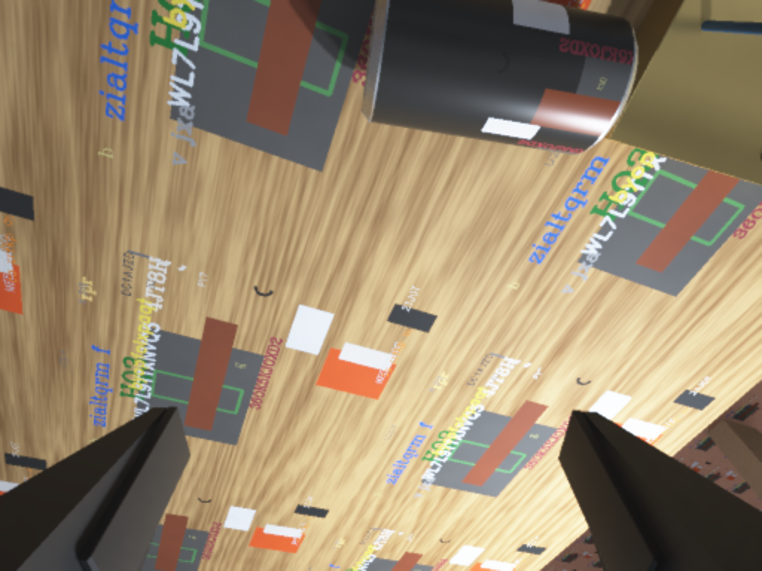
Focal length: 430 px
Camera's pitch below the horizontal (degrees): 57
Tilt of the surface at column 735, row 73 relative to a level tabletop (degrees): 0
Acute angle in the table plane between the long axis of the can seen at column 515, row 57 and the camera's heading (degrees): 78
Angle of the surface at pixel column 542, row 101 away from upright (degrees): 79
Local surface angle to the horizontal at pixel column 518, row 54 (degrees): 19
